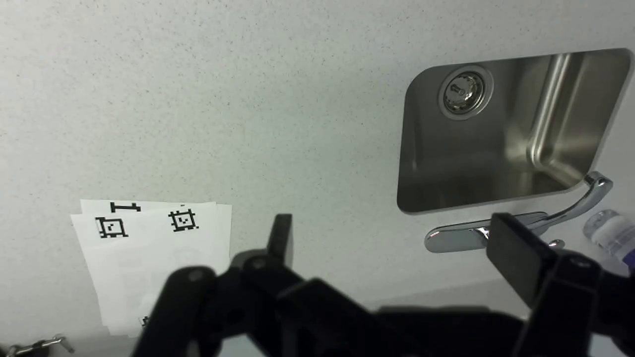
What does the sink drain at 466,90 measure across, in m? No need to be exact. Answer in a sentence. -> The true width of the sink drain at 466,90 is 0.11 m.
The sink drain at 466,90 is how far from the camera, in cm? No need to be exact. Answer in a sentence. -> The sink drain at 466,90 appears at a camera distance of 74 cm.
